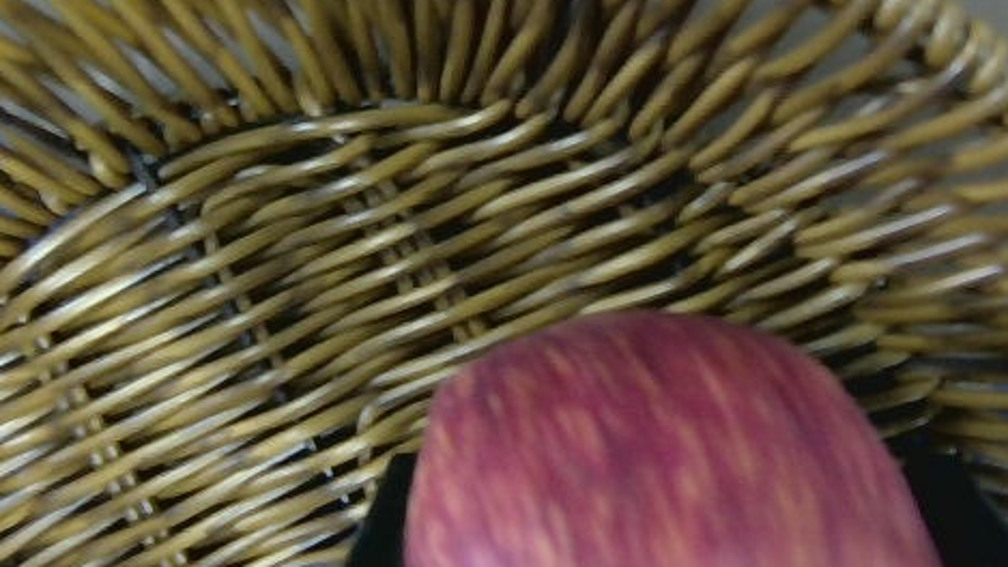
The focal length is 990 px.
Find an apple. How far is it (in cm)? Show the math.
Position in the image: (656, 501)
Opposite edges: (409, 501), (912, 501)
Span in the image = 912 − 409 = 503 px
True span ≈ 6.4 cm
Distance = focal length × true span ÷ span in the image = 990 × 6.4 ÷ 503 = 12.6 cm
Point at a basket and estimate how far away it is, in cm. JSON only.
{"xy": [278, 114], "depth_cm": 15.8}
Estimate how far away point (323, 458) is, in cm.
16.7
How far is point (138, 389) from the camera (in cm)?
16.4
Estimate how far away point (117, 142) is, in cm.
15.5
